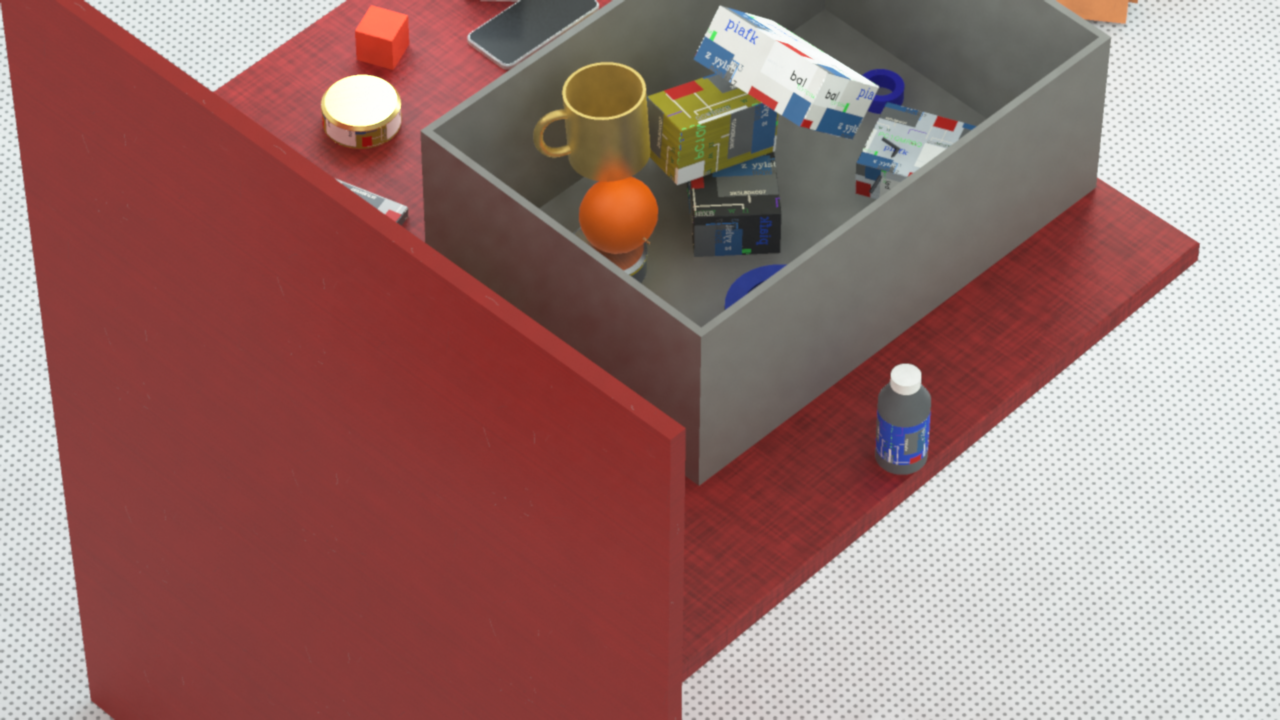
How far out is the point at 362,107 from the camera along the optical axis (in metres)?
5.215

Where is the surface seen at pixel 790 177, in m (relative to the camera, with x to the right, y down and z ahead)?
(0.160, -0.194, 5.190)

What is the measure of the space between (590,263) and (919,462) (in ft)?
1.295

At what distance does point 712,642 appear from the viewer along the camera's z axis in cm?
476.6

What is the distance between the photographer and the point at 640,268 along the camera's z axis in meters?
5.061

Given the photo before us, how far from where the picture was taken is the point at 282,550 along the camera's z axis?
5.172 meters

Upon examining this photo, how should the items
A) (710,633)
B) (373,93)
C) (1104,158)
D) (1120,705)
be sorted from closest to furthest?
1. (710,633)
2. (373,93)
3. (1120,705)
4. (1104,158)

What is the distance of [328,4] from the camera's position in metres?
6.585

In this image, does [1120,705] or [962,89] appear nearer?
[962,89]

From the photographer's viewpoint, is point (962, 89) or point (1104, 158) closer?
point (962, 89)

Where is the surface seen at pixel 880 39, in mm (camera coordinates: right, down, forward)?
(262, -350, 5319)

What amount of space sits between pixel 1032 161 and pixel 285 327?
797mm

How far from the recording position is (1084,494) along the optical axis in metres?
5.995

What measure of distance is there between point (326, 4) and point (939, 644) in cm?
136.0

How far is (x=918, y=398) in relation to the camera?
484.7 cm

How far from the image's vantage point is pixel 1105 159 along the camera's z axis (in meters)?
6.388

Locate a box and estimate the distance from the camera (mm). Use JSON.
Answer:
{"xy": [786, 73], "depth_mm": 4958}

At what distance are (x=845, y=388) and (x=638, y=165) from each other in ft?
1.031
